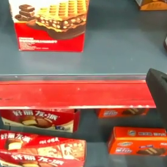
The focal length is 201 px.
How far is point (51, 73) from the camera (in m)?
0.30
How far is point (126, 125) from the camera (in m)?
0.70
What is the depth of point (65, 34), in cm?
31.1
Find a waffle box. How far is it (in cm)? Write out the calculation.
Position in the image: (49, 9)
Edge pixels: (10, 10), (87, 10)
Span in pixels = 87 - 10 = 77 px
True span ≈ 10.9 cm
Distance from the camera = focal length × true span / span in pixels = 201 × 10.9 / 77 = 28.5 cm
